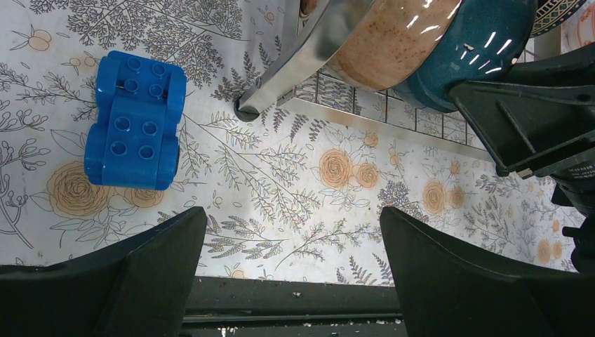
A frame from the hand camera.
Q: What is the longest dimension of the blue toy car (inches)?
A: 3.7
Q: distance from camera to the brown bowl at <387, 48> (inches)?
A: 7.1
Q: At what distance from the camera does the dark teal bowl at <480, 47> appear (inches)?
A: 7.9
